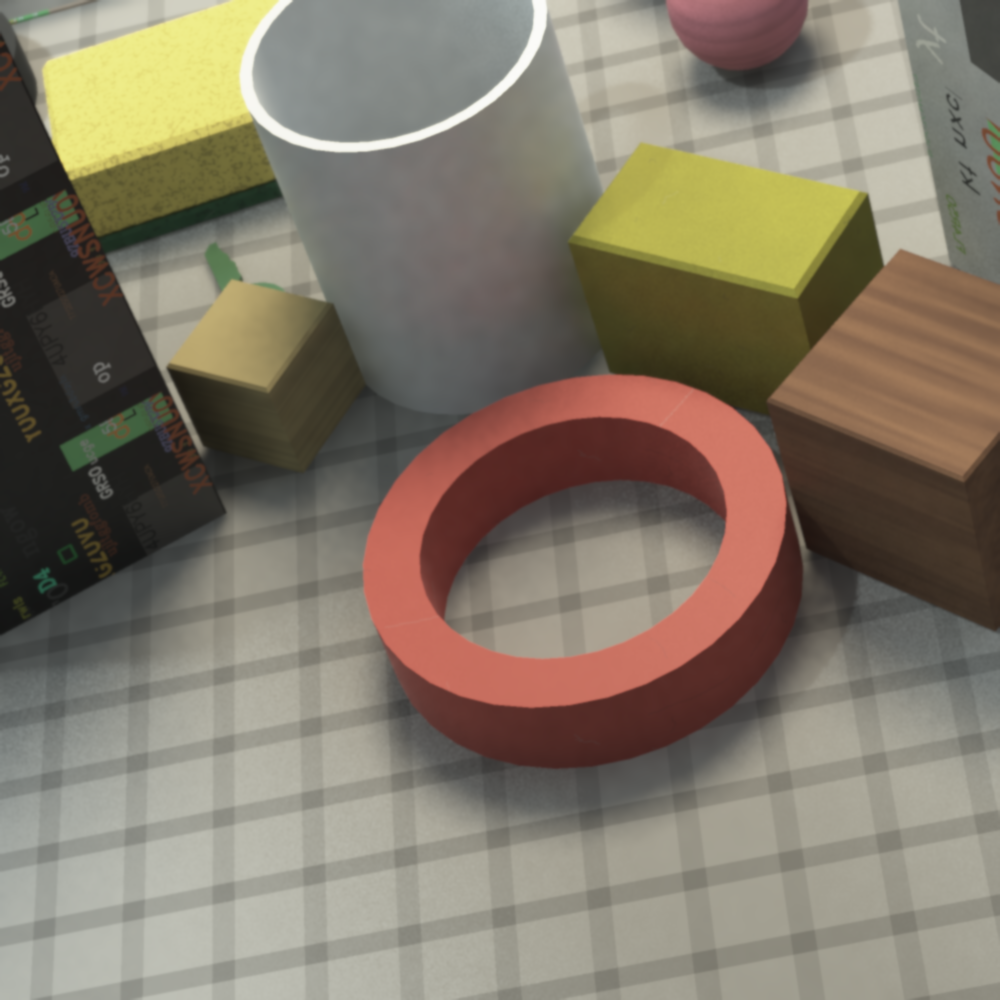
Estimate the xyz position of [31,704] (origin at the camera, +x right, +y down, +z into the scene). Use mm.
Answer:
(-119, 52, 798)

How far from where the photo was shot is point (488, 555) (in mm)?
793

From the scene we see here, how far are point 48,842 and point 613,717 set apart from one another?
0.145 m

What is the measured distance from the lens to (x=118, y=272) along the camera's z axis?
0.901 meters

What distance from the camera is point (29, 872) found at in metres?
0.762

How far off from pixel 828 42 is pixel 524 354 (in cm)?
14.7

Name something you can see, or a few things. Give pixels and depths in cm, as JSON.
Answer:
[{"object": "cube", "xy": [267, 375], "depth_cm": 80.8}, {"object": "sponge", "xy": [161, 125], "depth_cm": 88.8}]

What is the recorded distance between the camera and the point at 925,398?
28.22 inches

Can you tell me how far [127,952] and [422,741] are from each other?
0.086m

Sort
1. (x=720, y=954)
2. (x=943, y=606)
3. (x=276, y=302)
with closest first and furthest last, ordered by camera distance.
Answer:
(x=720, y=954) → (x=943, y=606) → (x=276, y=302)

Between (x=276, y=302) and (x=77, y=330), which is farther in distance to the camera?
(x=276, y=302)

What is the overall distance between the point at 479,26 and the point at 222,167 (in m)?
0.104

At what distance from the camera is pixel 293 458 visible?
0.824 m

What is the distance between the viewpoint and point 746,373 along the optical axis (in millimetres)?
791

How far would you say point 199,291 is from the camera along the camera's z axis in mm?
887

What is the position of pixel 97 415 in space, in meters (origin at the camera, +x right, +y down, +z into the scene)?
(-0.100, -0.021, 0.786)

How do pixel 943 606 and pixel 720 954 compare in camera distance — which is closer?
pixel 720 954

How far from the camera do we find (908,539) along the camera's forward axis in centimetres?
73.2
